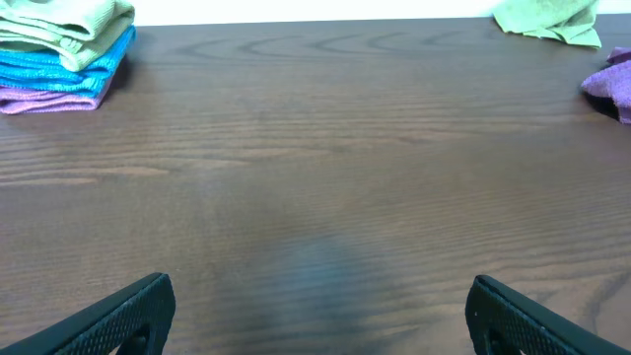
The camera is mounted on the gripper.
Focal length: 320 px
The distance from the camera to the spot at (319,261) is 24.5 cm.
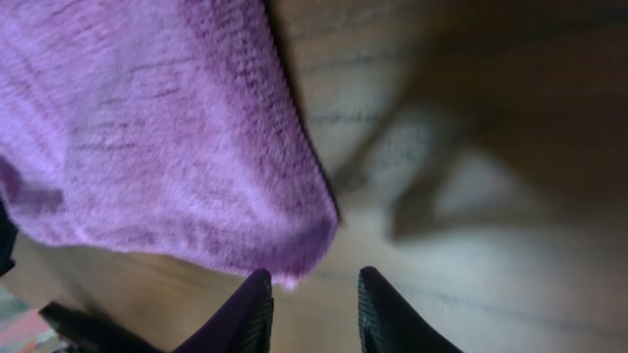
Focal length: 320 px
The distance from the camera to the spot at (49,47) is 13.1 cm.
